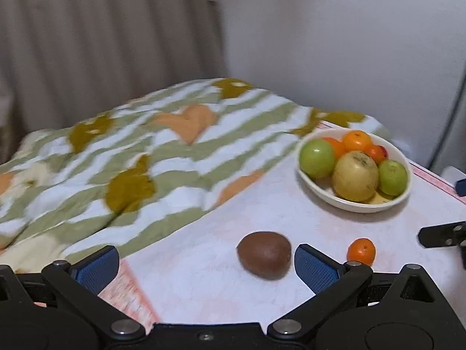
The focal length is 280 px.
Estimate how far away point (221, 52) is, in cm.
137.0
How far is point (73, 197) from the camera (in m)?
0.72
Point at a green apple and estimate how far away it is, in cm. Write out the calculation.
Location: (317, 155)
Edge pixels: (312, 139), (320, 178)
Apparent size = √((320 - 312)² + (178 - 139)²) = 40 px
Actual size ≈ 5.5 cm
Distance = focal length · actual size / apparent size = 280 · 5.5 / 40 = 38.5 cm
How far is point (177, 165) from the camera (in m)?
0.73
